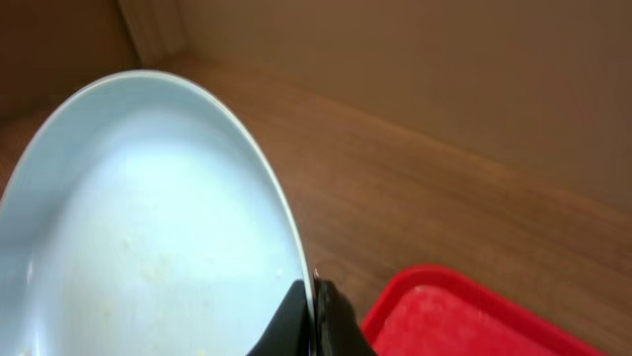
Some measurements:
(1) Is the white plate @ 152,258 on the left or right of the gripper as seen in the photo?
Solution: left
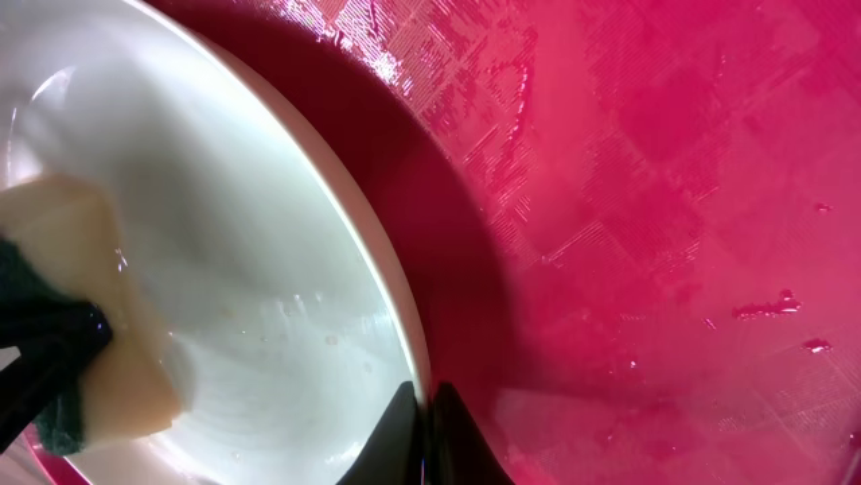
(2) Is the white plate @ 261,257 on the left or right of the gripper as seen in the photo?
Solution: left
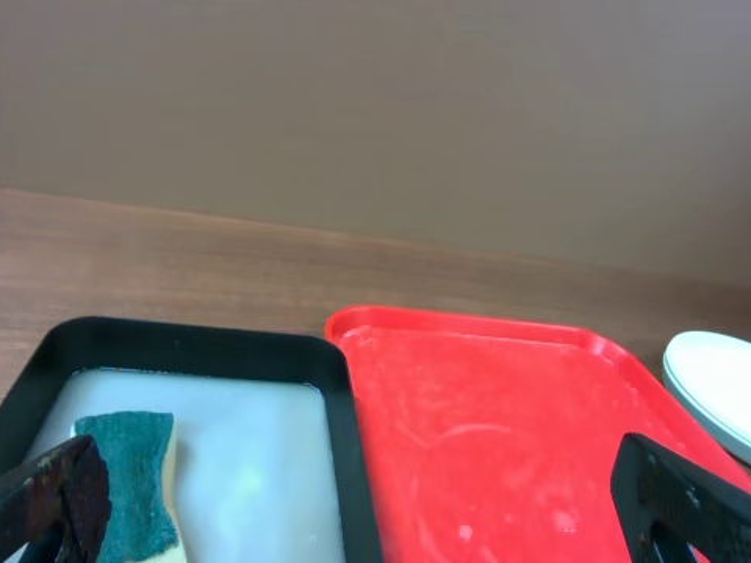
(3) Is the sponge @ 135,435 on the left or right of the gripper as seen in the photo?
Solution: left
